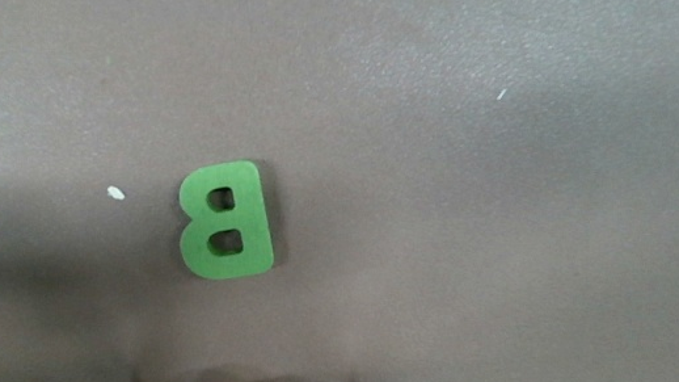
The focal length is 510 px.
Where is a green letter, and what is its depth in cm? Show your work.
Position in the image: (227, 243)
Endpoints: (212, 165), (232, 278)
Size in pixels = √((232 - 212)² + (278 - 165)²) = 115 px
Real size ≈ 3.1 cm
Depth = focal length × real size / size in pixels = 510 × 3.1 / 115 = 13.7 cm
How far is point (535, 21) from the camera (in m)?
0.133
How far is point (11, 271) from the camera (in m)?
0.148
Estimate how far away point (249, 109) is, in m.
0.139
